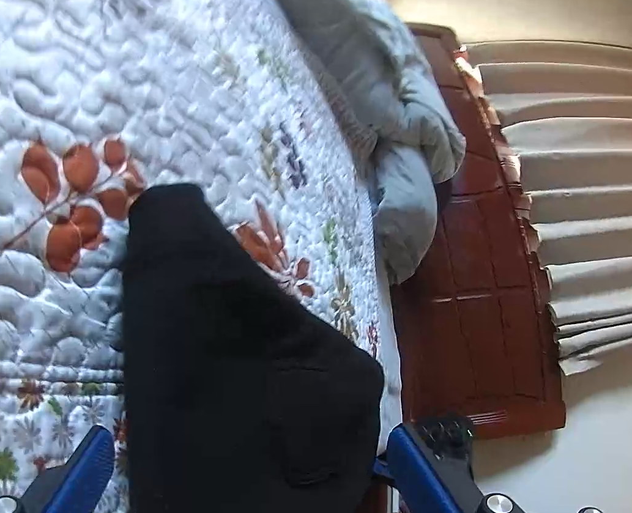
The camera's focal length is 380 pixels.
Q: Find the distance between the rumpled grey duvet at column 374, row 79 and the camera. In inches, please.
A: Depth: 32 in.
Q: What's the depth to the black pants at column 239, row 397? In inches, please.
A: 8 in or so.
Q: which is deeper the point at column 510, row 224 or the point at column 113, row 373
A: The point at column 510, row 224 is farther.
